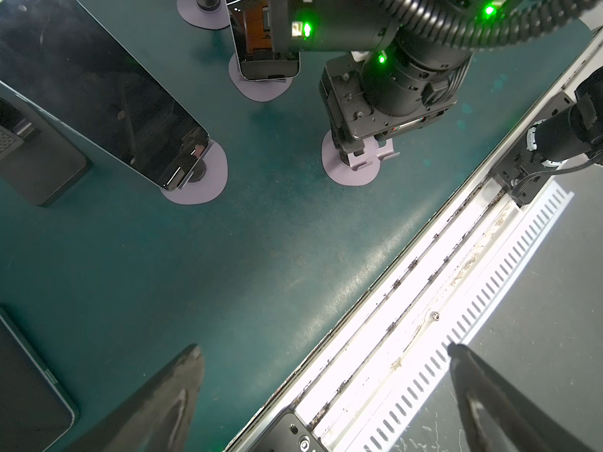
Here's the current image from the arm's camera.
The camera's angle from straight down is 9 degrees.
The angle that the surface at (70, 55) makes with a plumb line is 38 degrees.
